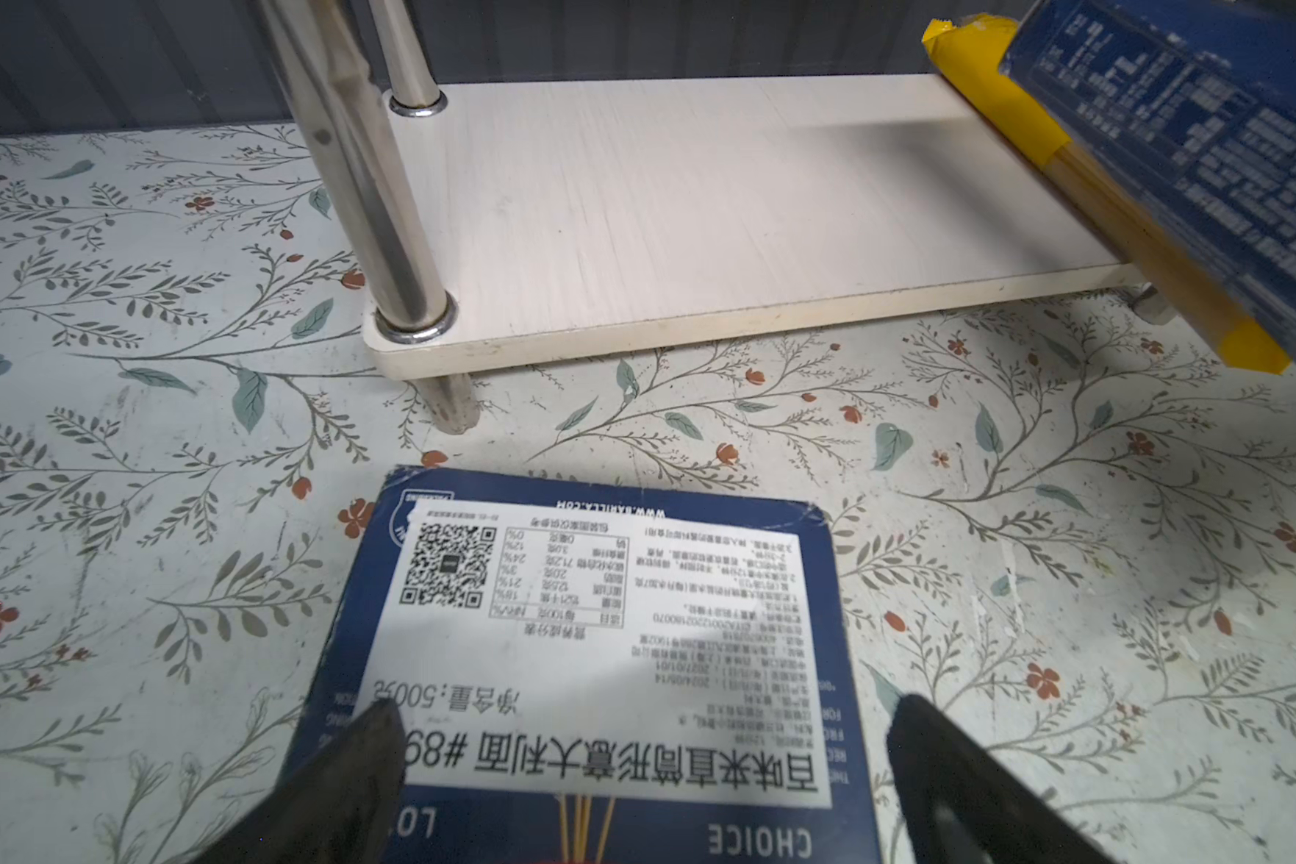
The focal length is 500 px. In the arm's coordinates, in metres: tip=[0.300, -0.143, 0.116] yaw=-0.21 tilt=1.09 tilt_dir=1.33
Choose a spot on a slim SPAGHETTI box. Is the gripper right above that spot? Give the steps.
Slim SPAGHETTI box: pixel (599, 641)
Going straight down, the gripper lands at: (635, 747)
Error right in the picture ≈ -0.009 m
Error up in the picture ≈ 0.023 m
Picture right, in the arm's axes = (cos(yaw), sin(yaw)) = (cos(-0.21), sin(-0.21)) = (0.978, -0.208)
Picture up, in the arm's axes = (-sin(yaw), cos(yaw)) = (0.208, 0.978)
Move = error right × picture right + error up × picture up = -0.009 × (0.978, -0.208) + 0.023 × (0.208, 0.978) = (-0.004, 0.024) m
Goal = tip + move = (0.300, -0.143) + (-0.004, 0.024) = (0.296, -0.119) m
Length of the move = √((-0.004)² + 0.024²) = 0.024 m
Lined up (within 0.02 m)? 0.024 ≥ 0.02, so no
